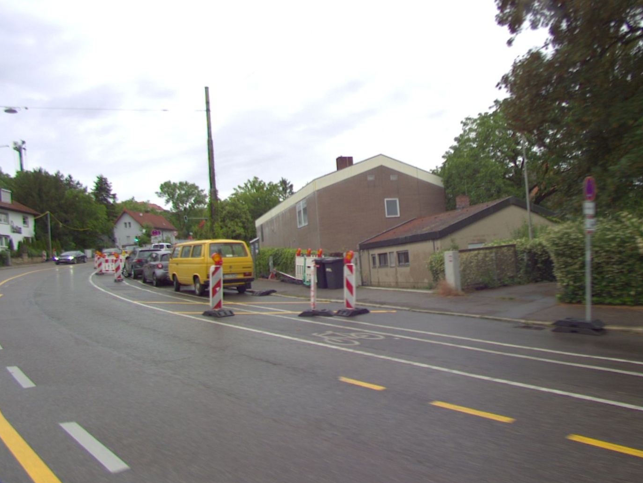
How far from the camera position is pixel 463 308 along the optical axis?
452 inches

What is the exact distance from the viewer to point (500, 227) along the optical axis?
26184 mm

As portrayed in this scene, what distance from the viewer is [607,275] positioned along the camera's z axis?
959 centimetres

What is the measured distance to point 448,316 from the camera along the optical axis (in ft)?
34.8

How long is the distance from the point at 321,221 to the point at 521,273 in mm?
20383

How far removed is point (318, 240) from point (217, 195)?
34.0 ft

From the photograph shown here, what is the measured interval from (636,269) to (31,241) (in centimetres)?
6413

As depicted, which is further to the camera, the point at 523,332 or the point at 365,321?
the point at 365,321

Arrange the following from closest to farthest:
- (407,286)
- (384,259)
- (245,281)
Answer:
(245,281)
(407,286)
(384,259)

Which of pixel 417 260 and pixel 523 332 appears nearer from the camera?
pixel 523 332

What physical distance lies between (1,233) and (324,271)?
55.2 m

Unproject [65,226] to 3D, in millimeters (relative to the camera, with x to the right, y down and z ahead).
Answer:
(-38457, -2167, 74336)

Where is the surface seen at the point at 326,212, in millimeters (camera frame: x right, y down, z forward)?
(458, -2085, 35436)

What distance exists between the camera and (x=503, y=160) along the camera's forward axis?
39986 millimetres

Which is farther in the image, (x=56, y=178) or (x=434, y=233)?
(x=56, y=178)

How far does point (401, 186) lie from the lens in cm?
3747

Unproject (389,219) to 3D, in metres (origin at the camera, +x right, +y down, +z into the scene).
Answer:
(6.14, -1.88, 41.79)

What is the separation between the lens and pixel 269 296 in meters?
16.4

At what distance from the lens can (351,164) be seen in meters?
40.4

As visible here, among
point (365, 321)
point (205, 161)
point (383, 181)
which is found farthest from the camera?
point (383, 181)

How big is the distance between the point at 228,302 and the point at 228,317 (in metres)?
0.39

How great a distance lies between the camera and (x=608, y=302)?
31.9ft

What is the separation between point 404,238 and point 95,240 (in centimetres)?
6070
